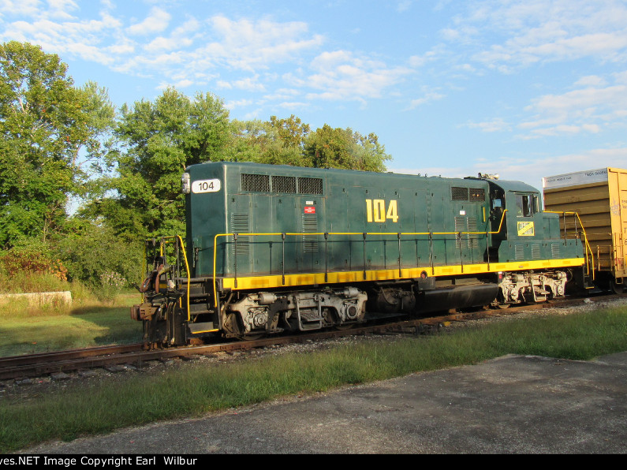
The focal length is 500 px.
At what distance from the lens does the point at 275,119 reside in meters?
51.1

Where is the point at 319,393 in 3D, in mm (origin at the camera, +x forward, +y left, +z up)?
(5879, -67, -1874)

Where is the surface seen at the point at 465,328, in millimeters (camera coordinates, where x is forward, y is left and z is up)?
(10478, -3234, -1984)

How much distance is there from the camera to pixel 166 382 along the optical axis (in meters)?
6.24

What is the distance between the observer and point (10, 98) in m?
26.3

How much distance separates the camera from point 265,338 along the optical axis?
9900 mm

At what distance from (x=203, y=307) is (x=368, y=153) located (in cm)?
3036

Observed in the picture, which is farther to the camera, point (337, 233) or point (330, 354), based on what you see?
point (337, 233)

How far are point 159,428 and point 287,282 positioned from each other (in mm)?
5182

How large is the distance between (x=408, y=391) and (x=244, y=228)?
202 inches

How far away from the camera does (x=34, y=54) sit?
26.8 m

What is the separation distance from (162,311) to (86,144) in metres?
24.4

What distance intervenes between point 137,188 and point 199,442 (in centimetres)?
2070

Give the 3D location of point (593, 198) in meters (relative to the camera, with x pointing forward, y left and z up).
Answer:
(16.16, -9.21, 1.21)

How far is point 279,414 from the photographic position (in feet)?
16.5

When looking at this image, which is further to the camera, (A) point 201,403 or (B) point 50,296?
(B) point 50,296

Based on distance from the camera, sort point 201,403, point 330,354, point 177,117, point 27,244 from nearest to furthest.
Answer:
point 201,403, point 330,354, point 27,244, point 177,117

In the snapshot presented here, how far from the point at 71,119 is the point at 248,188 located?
2147 cm

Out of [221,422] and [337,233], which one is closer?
[221,422]

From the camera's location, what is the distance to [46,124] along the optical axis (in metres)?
26.7

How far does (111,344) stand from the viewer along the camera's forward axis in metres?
10.5

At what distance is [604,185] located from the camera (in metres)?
15.7

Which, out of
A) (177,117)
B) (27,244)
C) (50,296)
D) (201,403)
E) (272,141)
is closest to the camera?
(201,403)
